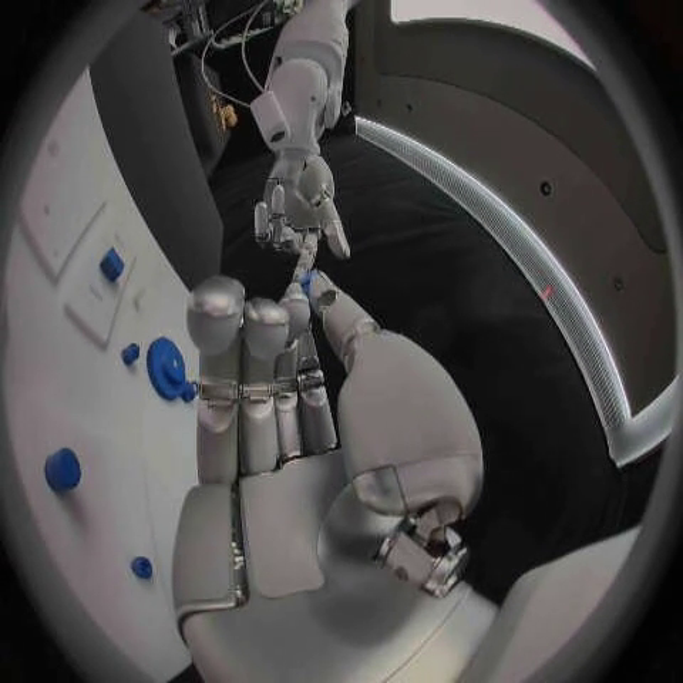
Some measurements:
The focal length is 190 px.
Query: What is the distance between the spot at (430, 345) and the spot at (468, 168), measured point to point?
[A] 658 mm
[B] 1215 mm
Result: [B]
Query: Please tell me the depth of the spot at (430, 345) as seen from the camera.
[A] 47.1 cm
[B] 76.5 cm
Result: [B]
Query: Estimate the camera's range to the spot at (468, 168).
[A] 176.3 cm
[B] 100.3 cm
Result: [B]
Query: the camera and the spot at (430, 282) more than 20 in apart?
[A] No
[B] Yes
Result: [B]
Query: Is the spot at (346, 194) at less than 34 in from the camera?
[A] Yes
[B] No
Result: [B]
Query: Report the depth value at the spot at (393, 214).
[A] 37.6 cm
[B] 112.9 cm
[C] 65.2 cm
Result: [B]
